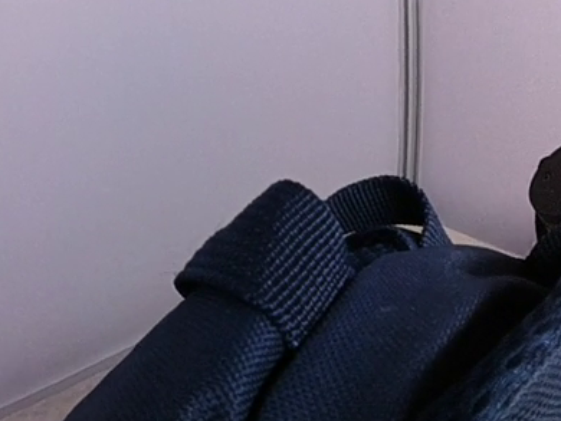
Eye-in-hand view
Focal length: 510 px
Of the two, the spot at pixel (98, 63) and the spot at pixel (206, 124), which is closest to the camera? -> The spot at pixel (98, 63).
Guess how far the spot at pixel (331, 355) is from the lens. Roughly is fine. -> Roughly 7 centimeters.
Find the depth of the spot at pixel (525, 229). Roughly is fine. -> Roughly 80 centimeters.
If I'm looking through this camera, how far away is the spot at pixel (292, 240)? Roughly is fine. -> Roughly 8 centimeters.
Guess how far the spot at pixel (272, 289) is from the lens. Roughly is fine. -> Roughly 7 centimeters.
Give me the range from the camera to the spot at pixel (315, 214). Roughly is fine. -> Roughly 8 centimeters.
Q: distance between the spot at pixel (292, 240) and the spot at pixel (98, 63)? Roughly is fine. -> Roughly 49 centimeters.
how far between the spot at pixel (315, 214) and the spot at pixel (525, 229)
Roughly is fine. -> Roughly 83 centimeters.
